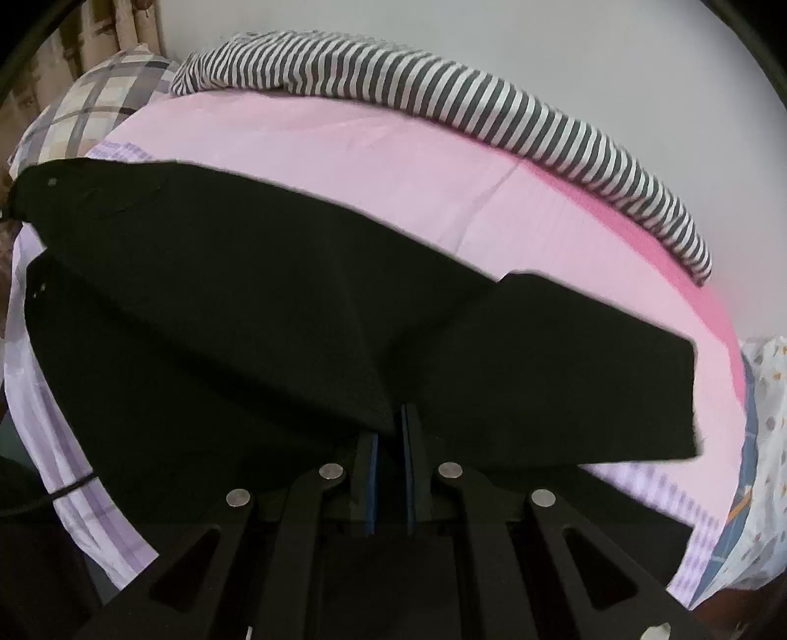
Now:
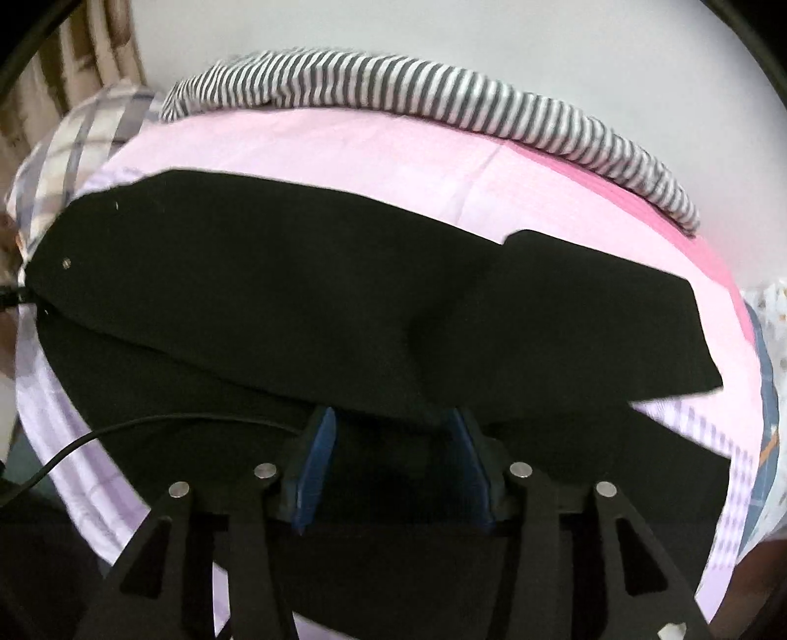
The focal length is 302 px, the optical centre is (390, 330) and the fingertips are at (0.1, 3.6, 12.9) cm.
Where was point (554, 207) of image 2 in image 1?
[562, 241]
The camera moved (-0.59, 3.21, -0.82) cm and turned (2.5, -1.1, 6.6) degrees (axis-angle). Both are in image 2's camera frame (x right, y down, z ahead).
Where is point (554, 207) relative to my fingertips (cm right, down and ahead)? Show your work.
Same point in image 1: (562, 241)
Lens distortion: too large to triangulate
Estimated depth ≈ 25.7 cm
Right of the camera ≈ 16.8 cm
Down from the camera ≈ -12.5 cm
From the fingertips = (right, down, depth) - fingertips = (16.8, -12.5, 25.7) - (0.1, 3.6, 12.9) = (16.7, -16.1, 12.8) cm
If I closed now, would that point be between the fingertips? no
